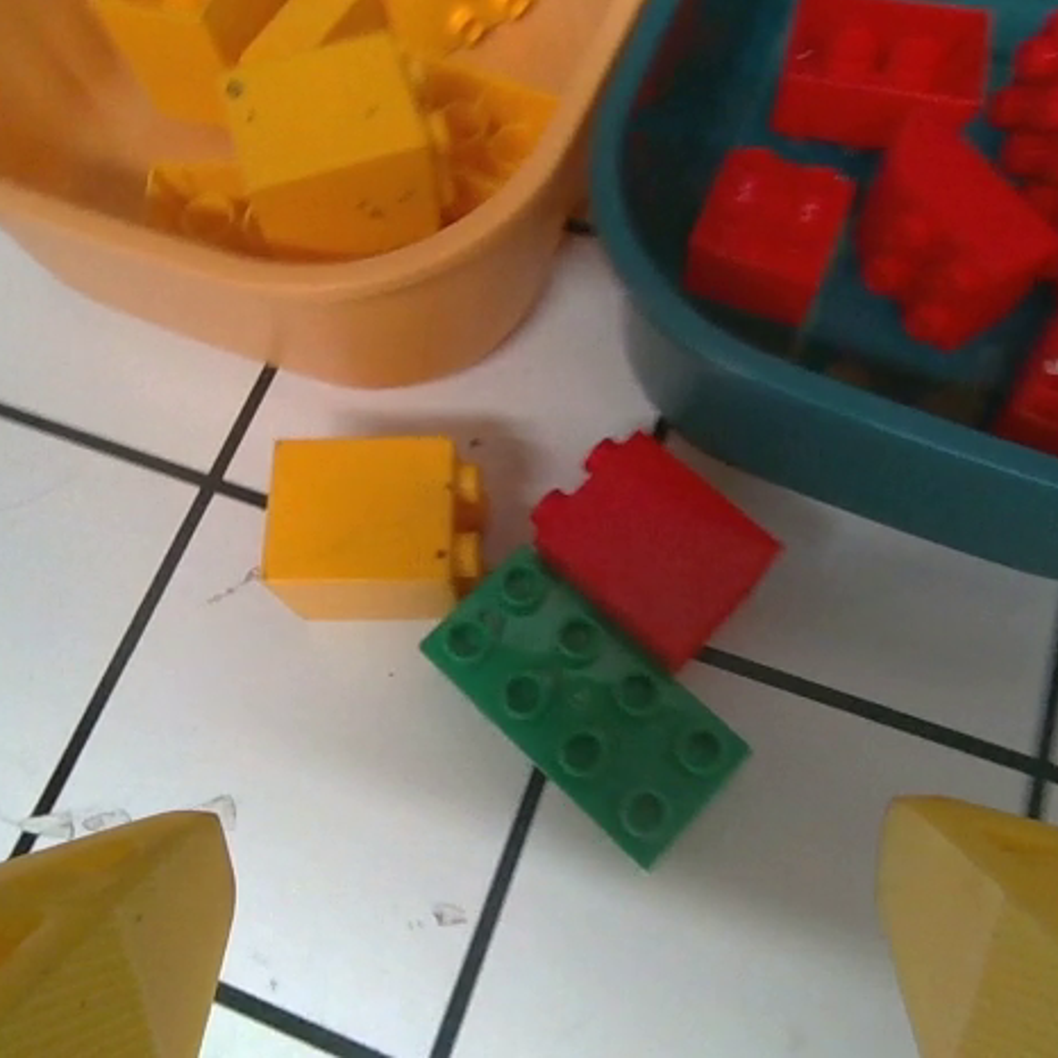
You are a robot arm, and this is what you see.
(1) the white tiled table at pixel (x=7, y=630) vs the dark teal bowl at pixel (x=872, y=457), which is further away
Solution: the white tiled table
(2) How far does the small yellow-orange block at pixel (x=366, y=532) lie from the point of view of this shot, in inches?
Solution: 7.1 in
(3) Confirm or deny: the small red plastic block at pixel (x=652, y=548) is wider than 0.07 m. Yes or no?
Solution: no
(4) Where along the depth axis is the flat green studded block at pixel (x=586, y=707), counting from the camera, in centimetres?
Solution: 17.7 cm
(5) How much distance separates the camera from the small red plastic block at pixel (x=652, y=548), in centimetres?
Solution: 17.6 cm
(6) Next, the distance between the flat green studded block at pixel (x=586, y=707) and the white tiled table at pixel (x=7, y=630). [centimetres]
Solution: 13.9 cm
